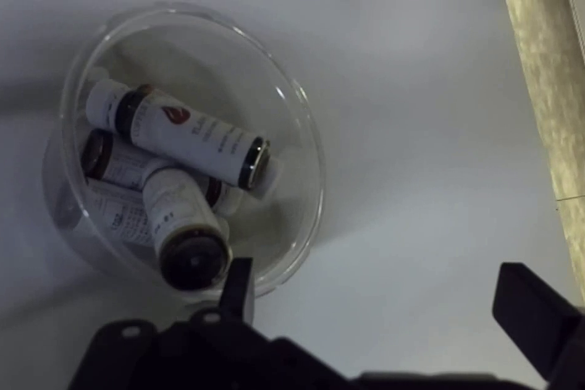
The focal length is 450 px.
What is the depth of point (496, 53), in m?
0.588
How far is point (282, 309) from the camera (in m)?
0.284
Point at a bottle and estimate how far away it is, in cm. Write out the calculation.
Location: (140, 113)
Edge pixels: (90, 93), (264, 168)
Size in the image = √((264 − 90)² + (168 − 93)²) = 189 px
Real size ≈ 7.8 cm
Distance from the camera = focal length × real size ÷ size in the image = 450 × 7.8 ÷ 189 = 18.6 cm
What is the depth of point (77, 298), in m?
0.203
